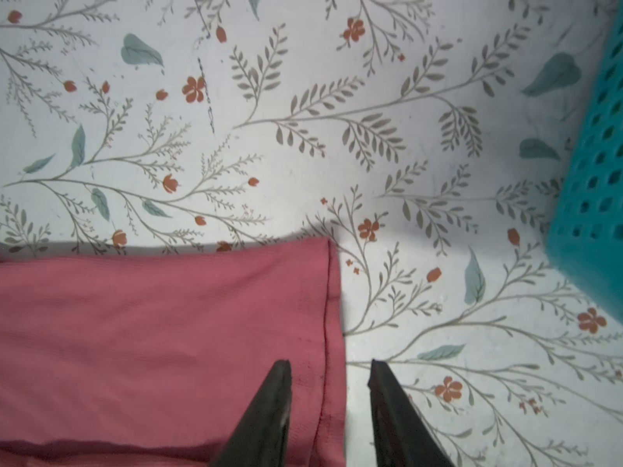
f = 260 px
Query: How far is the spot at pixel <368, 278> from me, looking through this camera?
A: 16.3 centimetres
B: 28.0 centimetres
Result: A: 16.3 centimetres
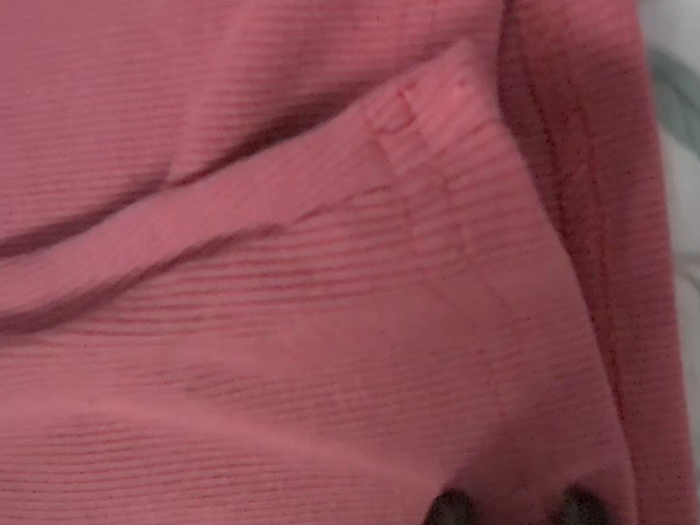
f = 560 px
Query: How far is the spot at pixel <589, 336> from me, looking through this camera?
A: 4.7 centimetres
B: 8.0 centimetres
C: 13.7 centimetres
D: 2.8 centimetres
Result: B: 8.0 centimetres
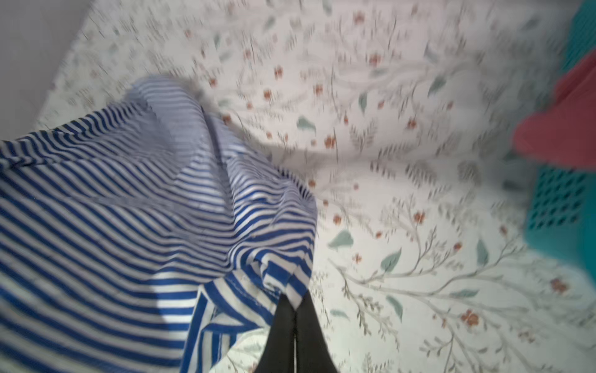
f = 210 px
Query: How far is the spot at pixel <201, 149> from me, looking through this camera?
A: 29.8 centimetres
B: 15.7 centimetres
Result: A: 29.8 centimetres
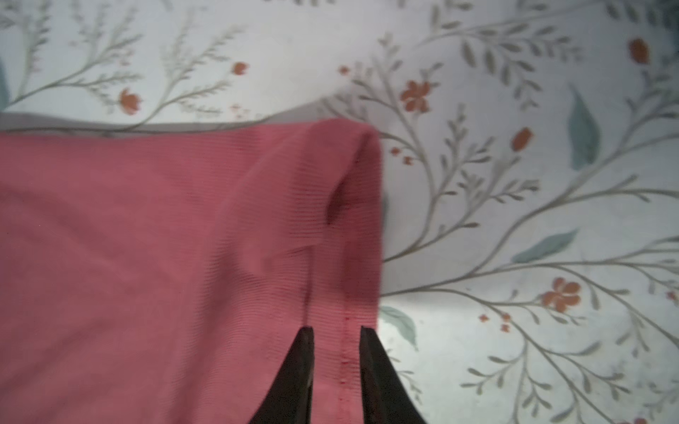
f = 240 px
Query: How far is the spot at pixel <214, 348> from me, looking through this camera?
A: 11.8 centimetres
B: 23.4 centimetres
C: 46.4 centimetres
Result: A: 11.8 centimetres
